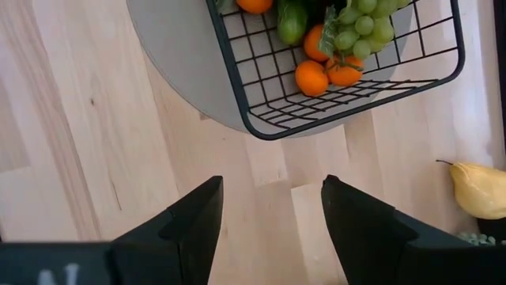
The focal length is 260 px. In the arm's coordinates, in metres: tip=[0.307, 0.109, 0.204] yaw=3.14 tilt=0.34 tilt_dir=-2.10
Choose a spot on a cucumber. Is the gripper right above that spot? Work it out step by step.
Cucumber: at (291, 19)
Where the gripper would land: (230, 146)
Error right in the image ≈ 0.066 m
Error up in the image ≈ 0.145 m
Image right, in the arm's axes = (cos(yaw), sin(yaw)) = (cos(3.14), sin(3.14)) = (-1.000, 0.002)
Image up, in the arm's axes = (-sin(yaw), cos(yaw)) = (-0.002, -1.000)
Move = error right × image right + error up × image up = 0.066 × (-1.000, 0.002) + 0.145 × (-0.002, -1.000) = (-0.066, -0.145) m
New position = tip + move = (0.307, 0.109) + (-0.066, -0.145) = (0.241, -0.036) m
Length of the move = √((-0.066)² + (-0.145)²) = 0.159 m
Lined up (within 0.02 m)? 0.159 ≥ 0.02, so no
